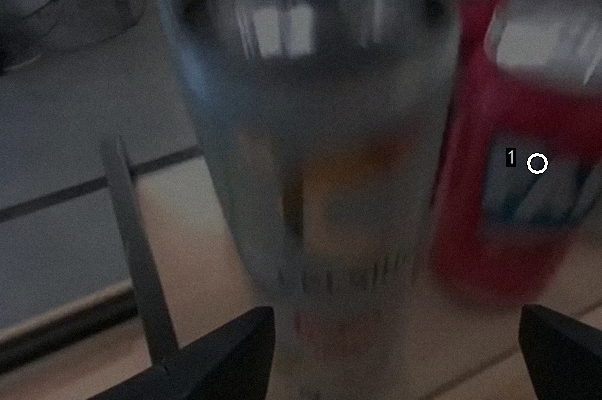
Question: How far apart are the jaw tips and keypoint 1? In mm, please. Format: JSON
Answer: {"answer_mm": 74}

